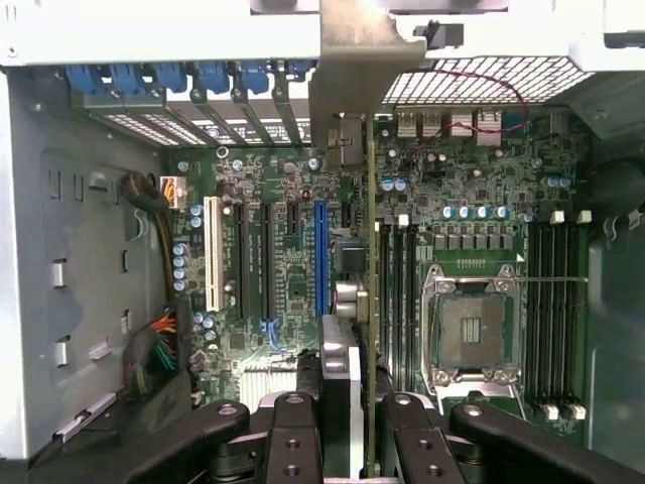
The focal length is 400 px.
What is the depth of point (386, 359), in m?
0.307
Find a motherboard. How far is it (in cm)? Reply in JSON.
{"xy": [480, 224], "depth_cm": 30.3}
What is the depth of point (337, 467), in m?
0.112
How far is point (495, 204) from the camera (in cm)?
30.3
